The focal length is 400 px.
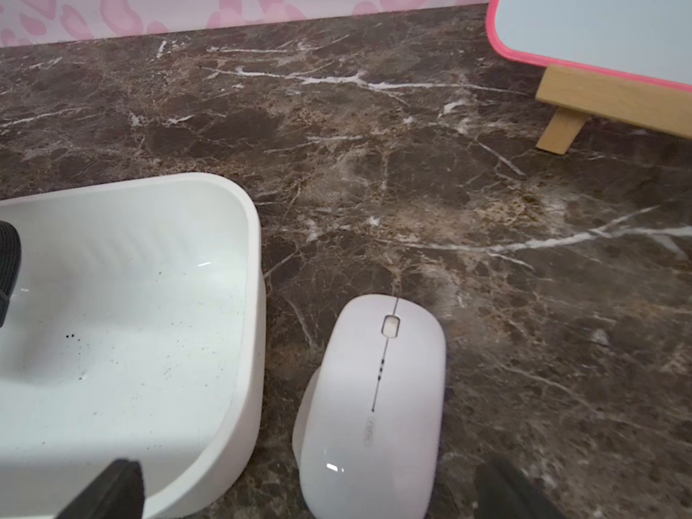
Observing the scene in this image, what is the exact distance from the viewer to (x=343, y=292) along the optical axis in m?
0.250

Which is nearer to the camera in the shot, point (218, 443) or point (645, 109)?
point (218, 443)

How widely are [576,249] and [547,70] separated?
0.338ft

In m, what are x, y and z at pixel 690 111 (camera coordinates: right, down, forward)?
(0.180, -0.073, 0.233)

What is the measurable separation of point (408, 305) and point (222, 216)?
11.6 centimetres

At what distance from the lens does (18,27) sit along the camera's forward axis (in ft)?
1.752

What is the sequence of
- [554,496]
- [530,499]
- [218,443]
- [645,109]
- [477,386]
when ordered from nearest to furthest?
[530,499] < [218,443] < [554,496] < [477,386] < [645,109]

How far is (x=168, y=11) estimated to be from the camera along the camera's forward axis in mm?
506

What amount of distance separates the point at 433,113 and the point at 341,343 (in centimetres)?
21.9

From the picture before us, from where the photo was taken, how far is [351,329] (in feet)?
0.680

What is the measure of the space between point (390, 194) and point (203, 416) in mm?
184

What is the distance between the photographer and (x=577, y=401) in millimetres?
207

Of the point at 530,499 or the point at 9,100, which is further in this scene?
the point at 9,100

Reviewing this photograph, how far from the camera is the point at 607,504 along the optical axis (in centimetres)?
18.3

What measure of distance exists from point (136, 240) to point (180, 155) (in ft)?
0.403

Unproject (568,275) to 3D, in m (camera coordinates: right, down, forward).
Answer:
(0.125, 0.008, 0.246)

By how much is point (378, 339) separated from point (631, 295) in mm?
143

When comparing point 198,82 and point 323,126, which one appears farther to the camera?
point 198,82

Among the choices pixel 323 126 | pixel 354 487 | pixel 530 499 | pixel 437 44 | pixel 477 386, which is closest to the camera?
pixel 530 499

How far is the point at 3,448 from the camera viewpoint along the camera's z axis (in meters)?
0.202

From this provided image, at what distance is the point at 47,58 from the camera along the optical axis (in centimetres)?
48.3

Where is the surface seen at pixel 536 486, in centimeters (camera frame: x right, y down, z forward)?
(8.2, 9.3, 18.8)

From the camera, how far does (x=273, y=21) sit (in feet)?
1.654
